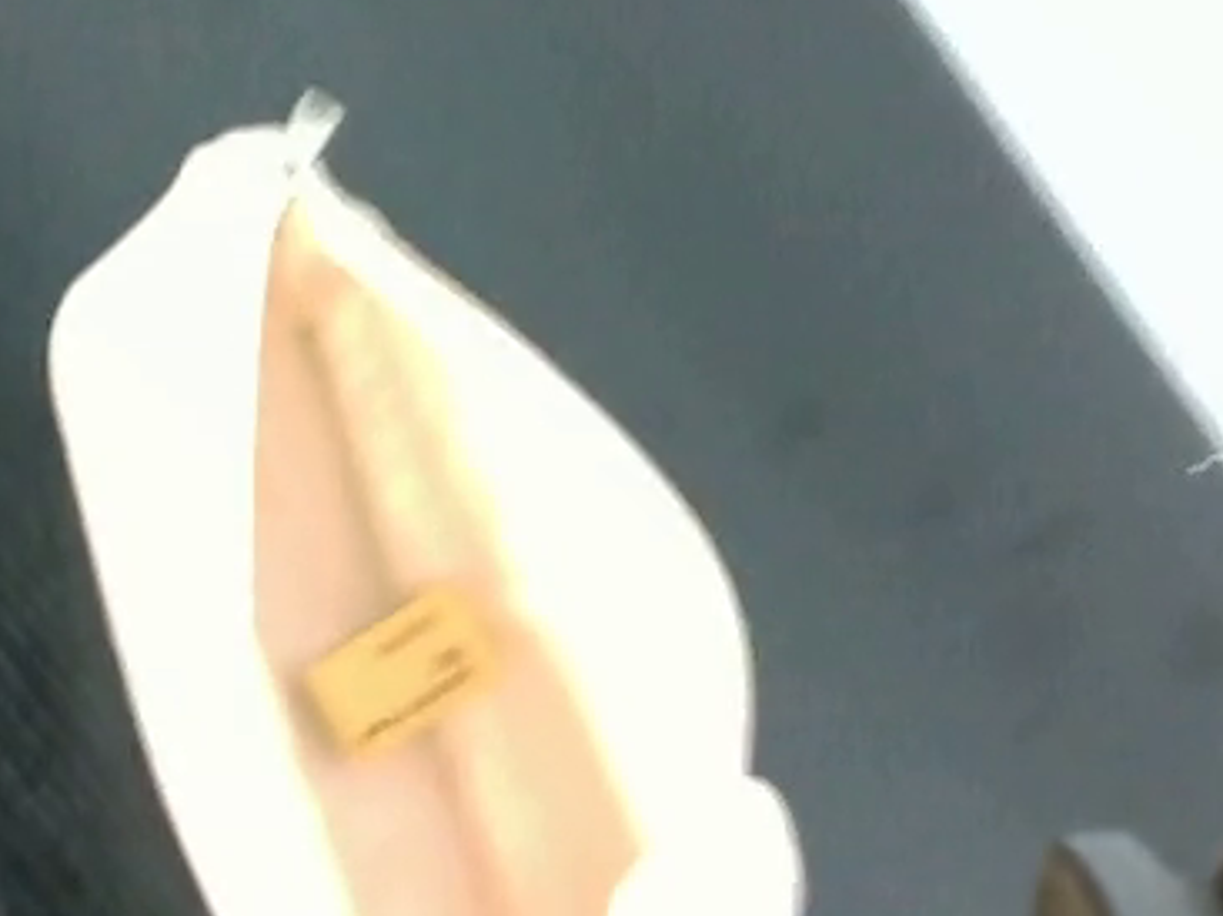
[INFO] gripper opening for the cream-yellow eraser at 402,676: 23mm.
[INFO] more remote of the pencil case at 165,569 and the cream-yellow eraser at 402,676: The cream-yellow eraser.
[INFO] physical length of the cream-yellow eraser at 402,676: 39mm.
